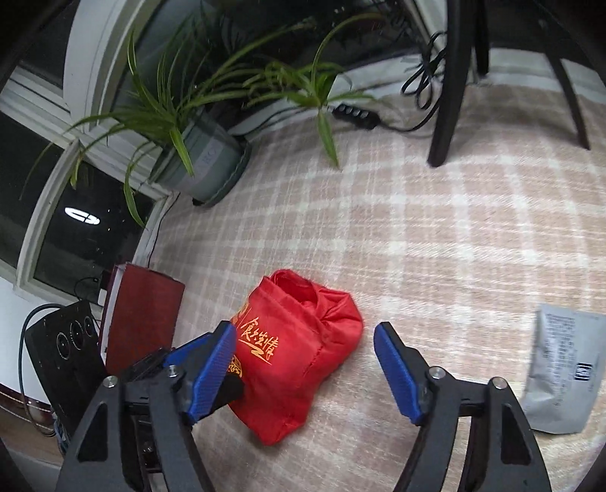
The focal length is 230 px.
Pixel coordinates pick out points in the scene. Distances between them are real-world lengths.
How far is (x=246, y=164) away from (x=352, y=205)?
22.6 cm

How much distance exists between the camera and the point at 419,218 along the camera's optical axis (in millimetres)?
150

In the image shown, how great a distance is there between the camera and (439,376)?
0.213ft

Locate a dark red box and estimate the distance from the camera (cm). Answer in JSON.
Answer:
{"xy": [142, 322], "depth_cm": 26.6}

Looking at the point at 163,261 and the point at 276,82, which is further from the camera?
the point at 163,261

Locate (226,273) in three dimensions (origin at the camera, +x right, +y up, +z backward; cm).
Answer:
(-9.1, -1.4, -26.6)

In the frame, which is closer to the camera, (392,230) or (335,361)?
(335,361)

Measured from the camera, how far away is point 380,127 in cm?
20.2

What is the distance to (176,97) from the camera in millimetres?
241

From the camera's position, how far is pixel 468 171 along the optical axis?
0.135 meters

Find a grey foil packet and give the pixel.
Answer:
(564, 369)

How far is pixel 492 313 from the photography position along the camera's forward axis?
10.1cm

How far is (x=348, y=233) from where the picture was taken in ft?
0.602

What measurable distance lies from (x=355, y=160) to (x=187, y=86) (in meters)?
0.276

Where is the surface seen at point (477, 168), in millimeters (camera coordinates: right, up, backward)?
(131, 71, -130)

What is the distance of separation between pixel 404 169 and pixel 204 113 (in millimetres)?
285

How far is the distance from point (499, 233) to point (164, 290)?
1.257ft

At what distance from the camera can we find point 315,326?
12.5cm

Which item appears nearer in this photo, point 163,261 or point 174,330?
point 174,330
